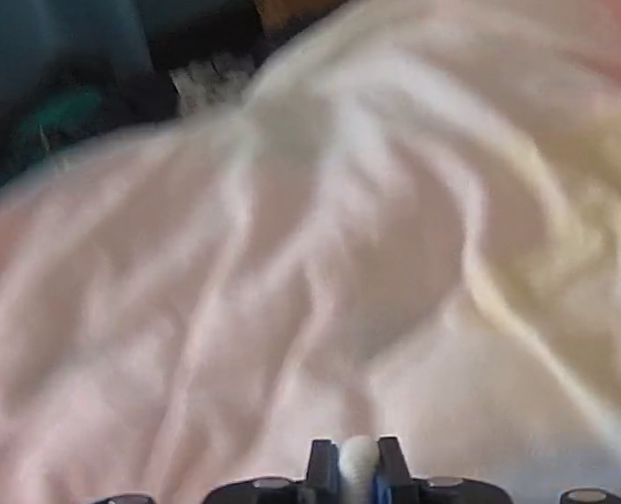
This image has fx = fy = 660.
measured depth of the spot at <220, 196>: 34.0 centimetres
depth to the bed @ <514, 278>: 24.6 centimetres
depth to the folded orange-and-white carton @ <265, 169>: folded orange-and-white carton not found
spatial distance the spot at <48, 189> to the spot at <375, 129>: 18.9 centimetres
